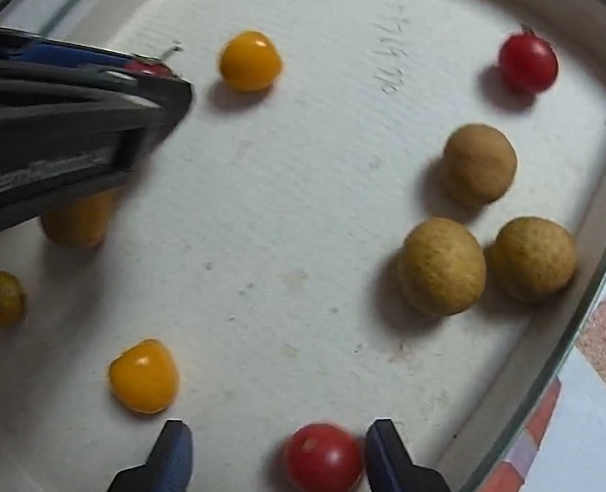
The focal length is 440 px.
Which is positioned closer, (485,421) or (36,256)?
(485,421)

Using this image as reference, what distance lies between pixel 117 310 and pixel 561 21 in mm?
213

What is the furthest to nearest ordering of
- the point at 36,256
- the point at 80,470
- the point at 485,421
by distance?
the point at 36,256, the point at 80,470, the point at 485,421

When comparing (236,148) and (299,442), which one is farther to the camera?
(236,148)

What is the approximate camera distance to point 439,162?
14.2cm

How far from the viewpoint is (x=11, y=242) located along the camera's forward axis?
15.4 cm

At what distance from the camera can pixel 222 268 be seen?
0.461 ft

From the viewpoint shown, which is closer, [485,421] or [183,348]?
[485,421]

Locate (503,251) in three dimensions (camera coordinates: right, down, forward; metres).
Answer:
(0.058, 0.000, 0.120)

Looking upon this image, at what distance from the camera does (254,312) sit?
13.6cm

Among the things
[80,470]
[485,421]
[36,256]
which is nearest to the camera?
[485,421]

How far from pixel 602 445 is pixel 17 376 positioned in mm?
221

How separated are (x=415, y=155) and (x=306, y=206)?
4.1 cm

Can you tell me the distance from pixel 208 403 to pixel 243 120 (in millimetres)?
97

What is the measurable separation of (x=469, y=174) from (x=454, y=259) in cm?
2.8

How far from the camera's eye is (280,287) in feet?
0.450

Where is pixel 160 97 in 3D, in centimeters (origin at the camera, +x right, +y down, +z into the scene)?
(-4.5, -4.9, 13.2)

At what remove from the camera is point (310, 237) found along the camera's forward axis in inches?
5.50

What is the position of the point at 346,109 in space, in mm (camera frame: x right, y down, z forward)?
(15, -48, 149)

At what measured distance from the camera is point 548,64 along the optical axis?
12.8 cm

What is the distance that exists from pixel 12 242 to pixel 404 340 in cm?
15.6

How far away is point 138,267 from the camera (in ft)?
0.472

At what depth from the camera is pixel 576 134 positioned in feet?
0.464
